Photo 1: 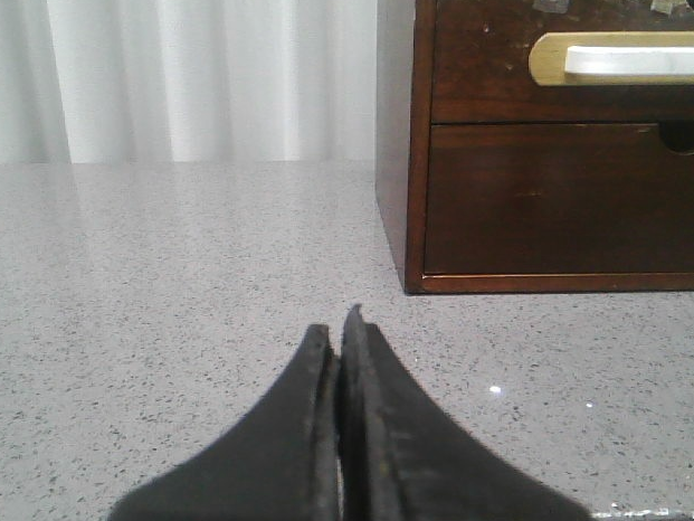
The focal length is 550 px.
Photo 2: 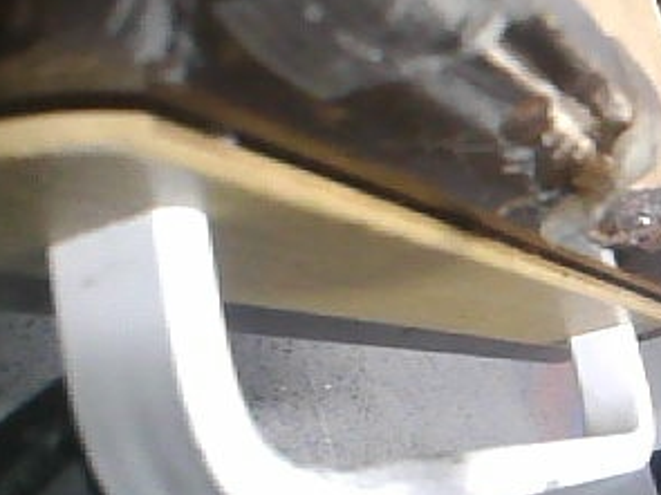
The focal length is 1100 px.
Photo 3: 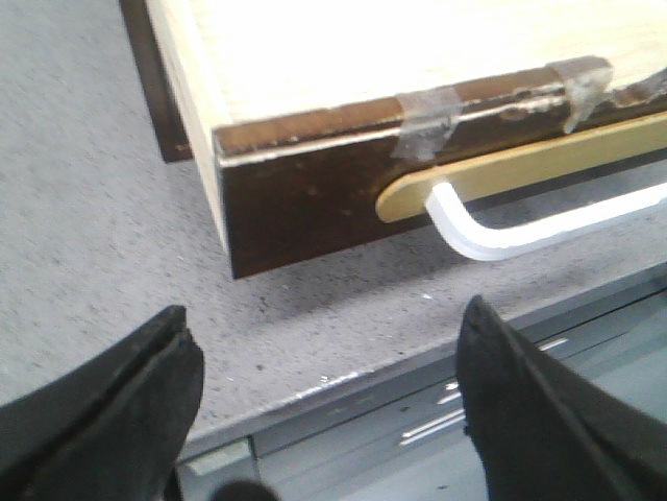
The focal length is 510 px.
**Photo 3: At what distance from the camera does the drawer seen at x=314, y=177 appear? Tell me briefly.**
Close to 15.6cm.

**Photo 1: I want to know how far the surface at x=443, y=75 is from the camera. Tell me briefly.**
The depth is 32.0cm.

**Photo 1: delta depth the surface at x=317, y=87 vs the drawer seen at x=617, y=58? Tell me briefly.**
My estimate is 44.2cm.

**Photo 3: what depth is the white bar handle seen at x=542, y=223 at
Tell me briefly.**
18.0cm, roughly.

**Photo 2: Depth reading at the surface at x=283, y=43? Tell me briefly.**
7.8cm.

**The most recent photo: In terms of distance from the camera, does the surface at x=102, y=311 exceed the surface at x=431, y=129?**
Yes

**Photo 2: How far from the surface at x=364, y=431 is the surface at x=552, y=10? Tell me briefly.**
roughly 35.4cm

